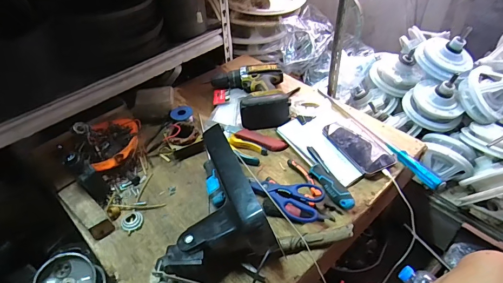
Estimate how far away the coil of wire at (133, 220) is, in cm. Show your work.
Edge pixels: (122, 229), (142, 215)
Real size ~ 4.6 cm
Size in pixels = sqrt((142 - 122)**2 + (229 - 215)**2) = 24 px
Focal length ~ 330 px
Distance = focal length * real size / size in pixels = 330 * 4.6 / 24 = 63.2 cm
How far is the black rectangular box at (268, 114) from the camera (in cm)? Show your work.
Edge pixels: (240, 112), (289, 112)
Real size ~ 11.6 cm
Size in pixels = 289 - 240 = 49 px
Distance = focal length * real size / size in pixels = 330 * 11.6 / 49 = 78.1 cm
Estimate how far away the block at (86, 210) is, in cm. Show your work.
Edge pixels: (63, 187), (109, 234)
Real size ~ 12.2 cm
Size in pixels = sqrt((109 - 63)**2 + (234 - 187)**2) = 66 px
Distance = focal length * real size / size in pixels = 330 * 12.2 / 66 = 61.0 cm
